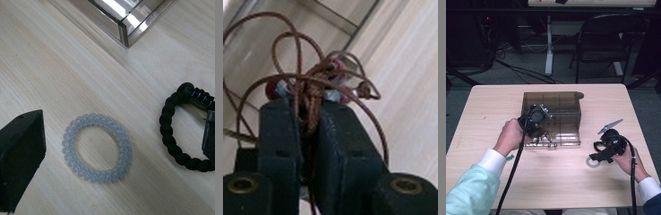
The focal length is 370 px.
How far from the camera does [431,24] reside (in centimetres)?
23.7

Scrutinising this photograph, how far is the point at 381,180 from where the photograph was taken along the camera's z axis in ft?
0.260

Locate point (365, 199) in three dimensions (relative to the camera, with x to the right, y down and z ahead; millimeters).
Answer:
(8, 21, 83)

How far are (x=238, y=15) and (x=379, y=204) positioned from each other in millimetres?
192

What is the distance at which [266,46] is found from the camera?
0.233 metres

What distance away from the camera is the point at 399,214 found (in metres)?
0.068

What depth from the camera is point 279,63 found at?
0.761 feet

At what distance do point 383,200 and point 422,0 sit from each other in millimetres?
191

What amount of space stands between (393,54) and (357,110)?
4.0 centimetres

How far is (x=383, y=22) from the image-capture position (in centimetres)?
23.7

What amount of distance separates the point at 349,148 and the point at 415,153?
148 mm

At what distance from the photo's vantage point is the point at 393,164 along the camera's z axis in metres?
0.224

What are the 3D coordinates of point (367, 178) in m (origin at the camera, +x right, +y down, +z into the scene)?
(0.008, 0.016, 0.083)

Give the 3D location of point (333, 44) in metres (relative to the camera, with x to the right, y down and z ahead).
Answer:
(0.001, -0.039, 0.235)

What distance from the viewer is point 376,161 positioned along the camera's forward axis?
82mm

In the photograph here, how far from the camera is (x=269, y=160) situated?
8.0 cm
